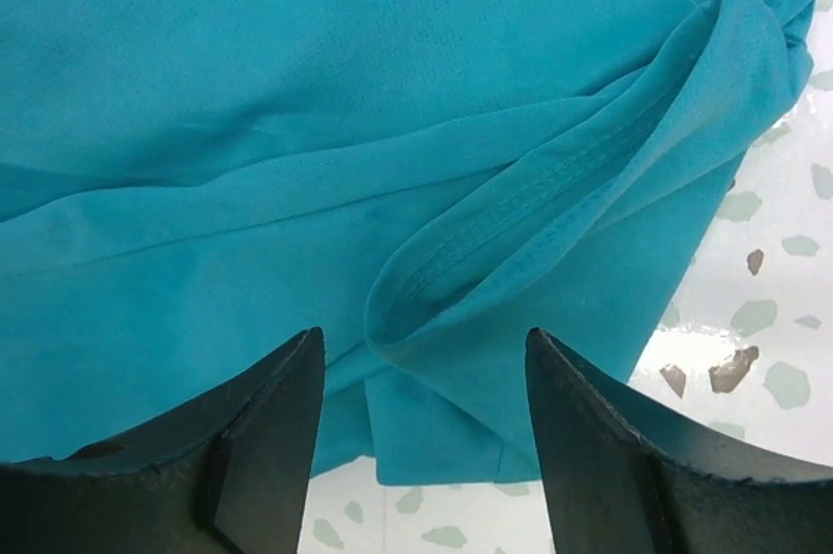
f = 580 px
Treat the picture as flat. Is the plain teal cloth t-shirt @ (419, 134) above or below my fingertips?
Above.
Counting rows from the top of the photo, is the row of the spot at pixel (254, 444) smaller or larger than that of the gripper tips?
Larger.
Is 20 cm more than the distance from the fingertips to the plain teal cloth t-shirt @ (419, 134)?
Yep.
